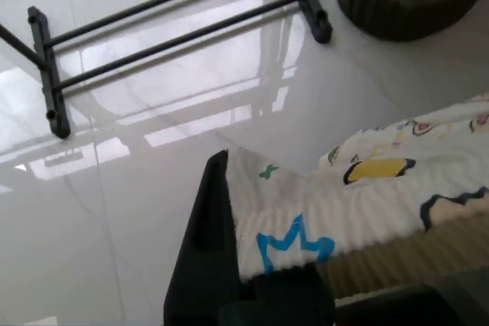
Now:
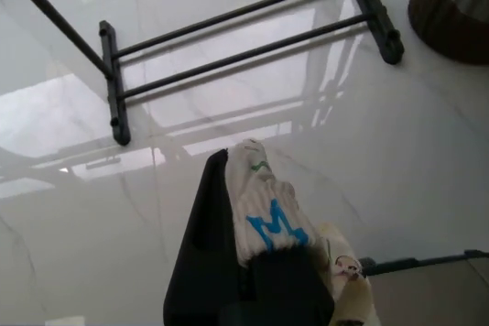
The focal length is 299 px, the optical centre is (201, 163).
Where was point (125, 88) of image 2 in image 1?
[62, 78]
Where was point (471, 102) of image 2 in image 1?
[393, 77]
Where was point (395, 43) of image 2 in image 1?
[324, 22]
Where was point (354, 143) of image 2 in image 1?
[291, 122]
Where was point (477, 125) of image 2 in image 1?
[399, 99]
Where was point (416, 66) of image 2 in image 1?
[344, 45]
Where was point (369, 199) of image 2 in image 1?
[307, 175]
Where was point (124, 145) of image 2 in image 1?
[63, 138]
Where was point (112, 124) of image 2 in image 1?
[48, 117]
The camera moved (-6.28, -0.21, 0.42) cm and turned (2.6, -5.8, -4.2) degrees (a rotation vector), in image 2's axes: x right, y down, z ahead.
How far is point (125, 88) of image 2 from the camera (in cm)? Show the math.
Same point in image 1: (62, 78)
Lens distortion: small
With the camera's turn undone = (62, 78) rotated by (-2.6, 5.8, 4.2) degrees = (104, 87)
Shift in x = 104 − 125 = -21 px
Pixels from centre = 104 − 201 = -97 px
Depth = (focal length × move right − pixels from centre × move ahead) ÷ shift = (299 × (-6.28) − (-97) × 0.42) ÷ (-21) = (-1877.72 − (-40.74)) ÷ (-21) = -1836.98 ÷ (-21) = 87.5 cm
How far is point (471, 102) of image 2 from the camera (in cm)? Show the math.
Same point in image 1: (393, 77)
Lens distortion: too large to triangulate
Depth ≈ 66.3 cm
